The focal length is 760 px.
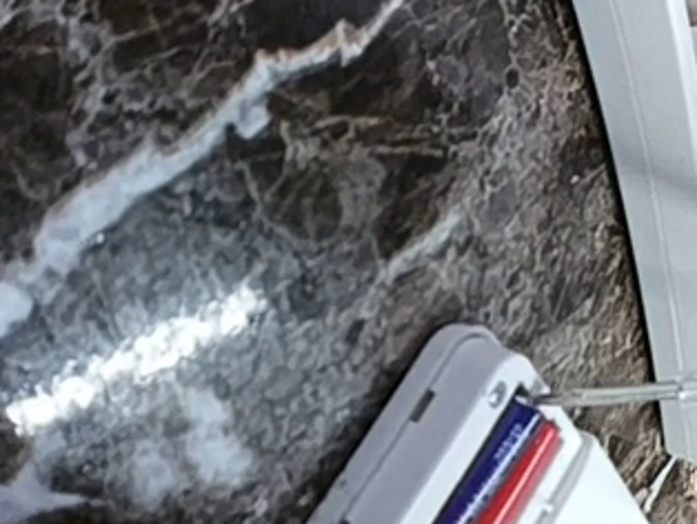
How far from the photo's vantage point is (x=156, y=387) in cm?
8.2

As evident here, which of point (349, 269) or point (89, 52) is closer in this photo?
point (89, 52)

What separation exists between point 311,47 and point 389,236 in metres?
0.029

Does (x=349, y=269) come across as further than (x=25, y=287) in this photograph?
Yes

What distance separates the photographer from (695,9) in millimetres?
132

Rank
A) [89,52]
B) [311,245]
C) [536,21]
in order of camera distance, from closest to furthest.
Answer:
[89,52] < [311,245] < [536,21]

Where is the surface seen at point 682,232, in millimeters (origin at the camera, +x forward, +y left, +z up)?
(138, -65, 6)

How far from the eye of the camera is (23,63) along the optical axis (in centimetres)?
6.5

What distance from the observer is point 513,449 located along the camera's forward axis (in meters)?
0.111

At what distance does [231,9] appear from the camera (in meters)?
0.079

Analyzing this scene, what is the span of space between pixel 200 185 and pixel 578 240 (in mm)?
84

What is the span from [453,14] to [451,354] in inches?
1.92

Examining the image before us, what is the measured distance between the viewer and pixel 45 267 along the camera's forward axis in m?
0.071

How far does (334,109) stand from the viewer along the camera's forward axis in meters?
0.092

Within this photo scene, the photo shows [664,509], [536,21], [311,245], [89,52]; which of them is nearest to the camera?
[89,52]

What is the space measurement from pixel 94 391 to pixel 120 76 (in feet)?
0.108

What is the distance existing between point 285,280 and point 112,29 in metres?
0.037

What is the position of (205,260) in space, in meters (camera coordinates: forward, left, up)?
(0.084, 0.016, 0.000)

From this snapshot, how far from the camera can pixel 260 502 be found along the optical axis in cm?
9.7

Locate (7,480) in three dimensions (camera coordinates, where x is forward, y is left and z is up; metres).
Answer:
(0.071, 0.035, -0.023)

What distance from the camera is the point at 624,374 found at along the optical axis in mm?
168

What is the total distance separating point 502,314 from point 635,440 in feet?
0.271
